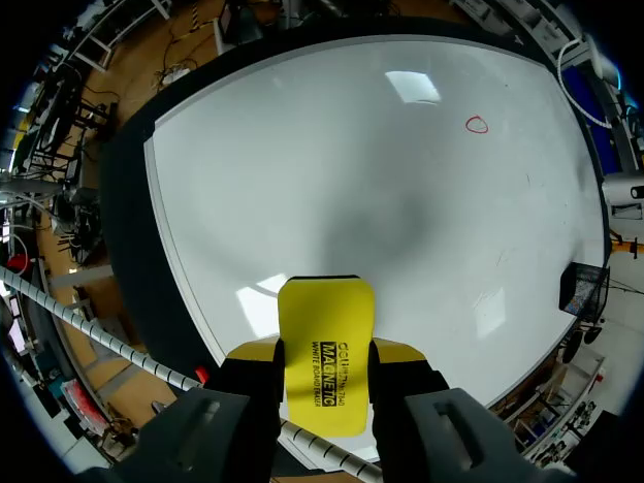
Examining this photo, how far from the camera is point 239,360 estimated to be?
0.073m

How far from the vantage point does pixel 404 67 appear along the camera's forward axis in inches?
7.11

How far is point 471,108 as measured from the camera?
182mm

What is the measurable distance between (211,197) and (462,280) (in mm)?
270

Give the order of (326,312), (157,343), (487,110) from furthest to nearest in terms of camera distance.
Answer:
(157,343) → (487,110) → (326,312)

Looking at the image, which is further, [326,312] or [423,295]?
[423,295]

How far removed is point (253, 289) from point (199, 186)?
0.117 meters

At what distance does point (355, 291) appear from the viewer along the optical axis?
0.099 meters

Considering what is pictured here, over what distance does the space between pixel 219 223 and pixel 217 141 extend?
85 millimetres

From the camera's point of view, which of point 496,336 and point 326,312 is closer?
point 326,312

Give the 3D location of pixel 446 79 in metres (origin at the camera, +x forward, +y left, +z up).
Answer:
(0.180, -0.152, 0.201)

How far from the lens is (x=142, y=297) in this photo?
200 millimetres

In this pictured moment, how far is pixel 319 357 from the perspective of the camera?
95 mm

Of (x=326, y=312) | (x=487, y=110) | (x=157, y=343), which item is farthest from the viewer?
(x=157, y=343)

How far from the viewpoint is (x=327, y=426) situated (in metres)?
0.090

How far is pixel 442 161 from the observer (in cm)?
18.7

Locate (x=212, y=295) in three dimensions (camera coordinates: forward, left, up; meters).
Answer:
(0.196, 0.111, -0.054)

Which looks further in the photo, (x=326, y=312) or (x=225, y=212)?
(x=225, y=212)

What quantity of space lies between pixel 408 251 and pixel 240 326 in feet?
0.588

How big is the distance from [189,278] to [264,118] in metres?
0.180

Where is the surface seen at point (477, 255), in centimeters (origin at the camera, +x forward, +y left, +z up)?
(19.1, -16.7, -1.4)

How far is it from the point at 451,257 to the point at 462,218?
1.68 inches

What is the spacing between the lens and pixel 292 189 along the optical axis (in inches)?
7.49
